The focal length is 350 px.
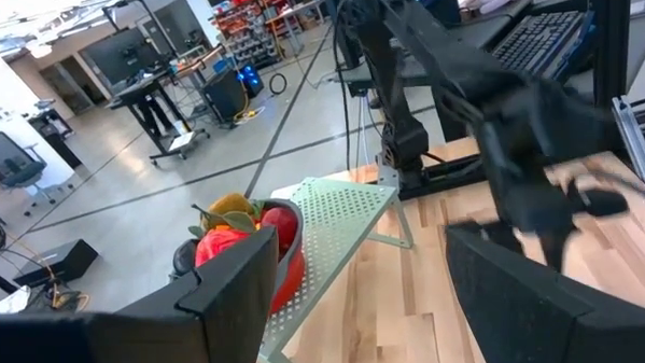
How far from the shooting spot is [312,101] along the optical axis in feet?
13.739

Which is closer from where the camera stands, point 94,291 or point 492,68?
point 492,68

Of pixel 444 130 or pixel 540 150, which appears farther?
pixel 444 130

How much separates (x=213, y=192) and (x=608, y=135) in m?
3.047

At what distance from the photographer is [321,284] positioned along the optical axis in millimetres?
467

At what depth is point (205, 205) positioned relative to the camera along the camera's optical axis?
311.4 cm

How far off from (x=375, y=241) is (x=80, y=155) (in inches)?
245.16

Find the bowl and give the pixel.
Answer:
[242,237]

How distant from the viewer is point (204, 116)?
16.648 ft

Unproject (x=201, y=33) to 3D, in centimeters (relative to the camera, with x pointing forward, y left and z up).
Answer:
(504.7, 173.7, 213.0)

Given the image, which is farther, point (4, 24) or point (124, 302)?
point (4, 24)

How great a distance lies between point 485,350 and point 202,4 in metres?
5.738

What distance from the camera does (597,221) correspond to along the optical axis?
522 millimetres

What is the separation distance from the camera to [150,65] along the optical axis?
3900 mm

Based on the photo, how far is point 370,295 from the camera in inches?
23.18

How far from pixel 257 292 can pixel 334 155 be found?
2.847 meters

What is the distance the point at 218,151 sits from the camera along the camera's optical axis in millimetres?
4073

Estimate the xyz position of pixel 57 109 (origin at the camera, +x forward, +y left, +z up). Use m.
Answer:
(5.323, 4.004, 1.093)
